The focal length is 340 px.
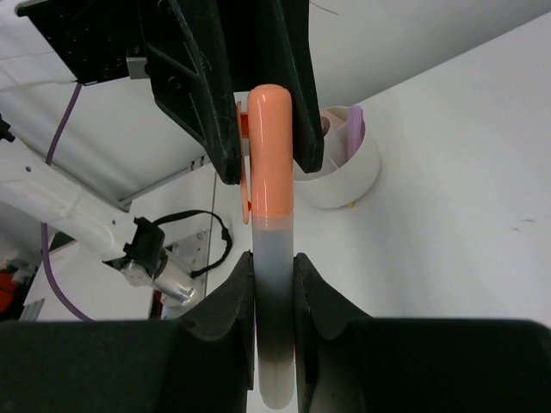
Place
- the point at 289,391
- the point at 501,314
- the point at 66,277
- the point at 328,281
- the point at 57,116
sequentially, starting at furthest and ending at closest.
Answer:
the point at 66,277 > the point at 57,116 > the point at 328,281 > the point at 501,314 > the point at 289,391

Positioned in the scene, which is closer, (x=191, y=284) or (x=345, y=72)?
(x=191, y=284)

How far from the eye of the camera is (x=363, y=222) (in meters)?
0.51

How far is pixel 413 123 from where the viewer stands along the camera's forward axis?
563 mm

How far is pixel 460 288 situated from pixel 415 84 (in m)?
0.39

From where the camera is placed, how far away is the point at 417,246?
0.45 m

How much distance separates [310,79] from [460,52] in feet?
2.36

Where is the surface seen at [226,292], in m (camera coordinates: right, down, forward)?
(-0.016, 0.024, 0.098)

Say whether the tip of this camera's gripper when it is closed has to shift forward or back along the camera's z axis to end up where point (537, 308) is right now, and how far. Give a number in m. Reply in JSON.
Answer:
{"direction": "forward", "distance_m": 0.196}

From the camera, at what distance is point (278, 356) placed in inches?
4.74

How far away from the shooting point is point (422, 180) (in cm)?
49.6

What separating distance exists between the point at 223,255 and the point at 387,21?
52.9cm

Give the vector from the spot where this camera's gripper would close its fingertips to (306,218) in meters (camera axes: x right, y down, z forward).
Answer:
(0.045, -0.009, 0.417)

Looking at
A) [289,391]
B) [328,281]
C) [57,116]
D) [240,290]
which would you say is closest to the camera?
[240,290]

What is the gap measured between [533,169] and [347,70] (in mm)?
407

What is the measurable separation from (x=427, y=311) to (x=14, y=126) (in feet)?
3.06

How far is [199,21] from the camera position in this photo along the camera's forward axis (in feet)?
0.34

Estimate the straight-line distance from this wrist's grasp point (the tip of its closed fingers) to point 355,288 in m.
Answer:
0.33

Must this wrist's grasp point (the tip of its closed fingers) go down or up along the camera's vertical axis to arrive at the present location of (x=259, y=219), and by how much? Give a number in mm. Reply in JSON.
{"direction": "up", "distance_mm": 19}

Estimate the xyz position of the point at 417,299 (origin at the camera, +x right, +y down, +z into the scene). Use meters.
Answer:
(0.164, 0.108, 0.409)

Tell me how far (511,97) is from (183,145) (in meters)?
0.66

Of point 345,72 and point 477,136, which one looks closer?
point 477,136

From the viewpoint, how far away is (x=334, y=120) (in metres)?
0.53

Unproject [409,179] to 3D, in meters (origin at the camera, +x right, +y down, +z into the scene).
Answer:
(0.191, -0.047, 0.507)

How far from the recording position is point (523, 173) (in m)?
0.43

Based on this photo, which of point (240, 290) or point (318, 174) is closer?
point (240, 290)

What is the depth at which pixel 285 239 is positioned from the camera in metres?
0.11
